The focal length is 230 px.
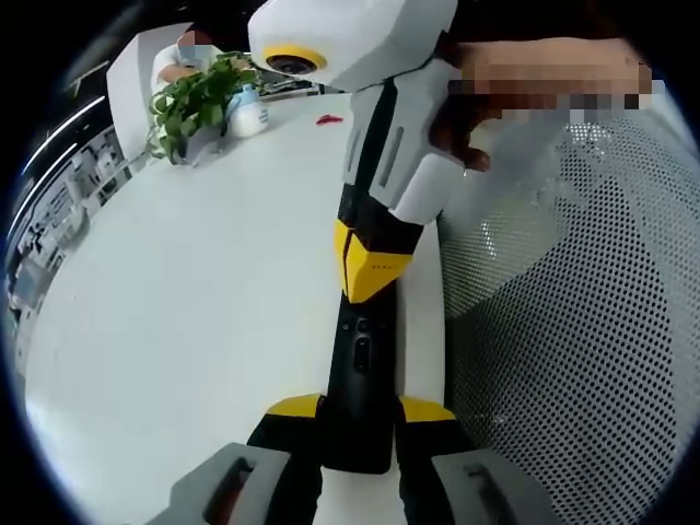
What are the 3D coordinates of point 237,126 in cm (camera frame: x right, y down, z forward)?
(-32.9, -40.8, 44.6)

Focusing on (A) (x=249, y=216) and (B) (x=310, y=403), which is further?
(A) (x=249, y=216)

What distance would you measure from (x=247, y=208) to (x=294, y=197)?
61 mm

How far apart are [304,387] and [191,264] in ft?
0.588

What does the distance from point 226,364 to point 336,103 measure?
38.68 inches

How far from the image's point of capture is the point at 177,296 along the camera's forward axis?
17.0 centimetres

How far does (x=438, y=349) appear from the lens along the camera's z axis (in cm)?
14.0

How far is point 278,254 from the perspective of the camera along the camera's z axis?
0.199m

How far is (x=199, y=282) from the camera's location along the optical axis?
0.590 ft

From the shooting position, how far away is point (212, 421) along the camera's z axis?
10.8cm

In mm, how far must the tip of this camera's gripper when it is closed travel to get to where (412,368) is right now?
36

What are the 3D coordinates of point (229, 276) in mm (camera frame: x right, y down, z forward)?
(-120, -3, 184)

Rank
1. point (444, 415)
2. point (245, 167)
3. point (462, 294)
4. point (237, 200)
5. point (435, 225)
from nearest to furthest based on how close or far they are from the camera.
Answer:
1. point (444, 415)
2. point (462, 294)
3. point (435, 225)
4. point (237, 200)
5. point (245, 167)

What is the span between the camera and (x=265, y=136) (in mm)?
463

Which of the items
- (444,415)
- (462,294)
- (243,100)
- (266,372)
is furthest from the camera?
(243,100)

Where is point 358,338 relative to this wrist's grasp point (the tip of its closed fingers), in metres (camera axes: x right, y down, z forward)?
(0.000, -0.016, 0.007)

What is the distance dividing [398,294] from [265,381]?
0.365ft

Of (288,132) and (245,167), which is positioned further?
(288,132)

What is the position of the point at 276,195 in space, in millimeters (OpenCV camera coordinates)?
(-108, -107, 264)

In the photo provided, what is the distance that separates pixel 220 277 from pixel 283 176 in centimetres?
18.7

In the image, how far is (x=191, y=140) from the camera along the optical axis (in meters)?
0.332

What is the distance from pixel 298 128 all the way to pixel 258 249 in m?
0.453

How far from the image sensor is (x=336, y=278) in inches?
7.12

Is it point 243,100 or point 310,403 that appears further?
point 243,100

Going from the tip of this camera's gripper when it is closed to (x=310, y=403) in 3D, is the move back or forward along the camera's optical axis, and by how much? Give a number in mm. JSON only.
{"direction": "back", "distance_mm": 29}

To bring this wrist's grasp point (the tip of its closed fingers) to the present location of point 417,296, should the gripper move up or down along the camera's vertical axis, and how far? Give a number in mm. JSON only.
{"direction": "up", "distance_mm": 38}

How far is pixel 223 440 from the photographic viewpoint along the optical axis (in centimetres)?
10.1
